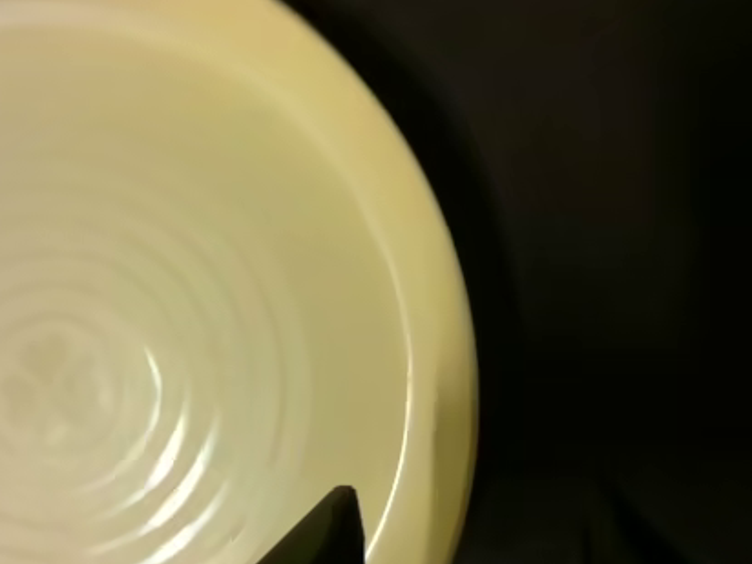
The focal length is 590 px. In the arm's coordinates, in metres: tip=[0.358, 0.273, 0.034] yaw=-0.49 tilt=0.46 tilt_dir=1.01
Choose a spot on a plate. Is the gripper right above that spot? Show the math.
Plate: pixel (99, 340)
Going straight down, the gripper lands at: (453, 482)
Gap right in the picture ≈ -0.077 m
Gap up in the picture ≈ 0.030 m
Picture right, in the arm's axes = (cos(yaw), sin(yaw)) = (cos(-0.49), sin(-0.49)) = (0.882, -0.471)
Picture up, in the arm's axes = (-sin(yaw), cos(yaw)) = (0.471, 0.882)
Move = gap right * picture right + gap up * picture up = -0.077 * (0.882, -0.471) + 0.030 * (0.471, 0.882) = (-0.054, 0.063) m
Target = tip + move = (0.358, 0.273) + (-0.054, 0.063) = (0.304, 0.336) m
Distance to move = sqrt((-0.054)^2 + 0.063^2) = 0.083 m
Lined up (within 0.02 m)? 0.083 >= 0.02, so no
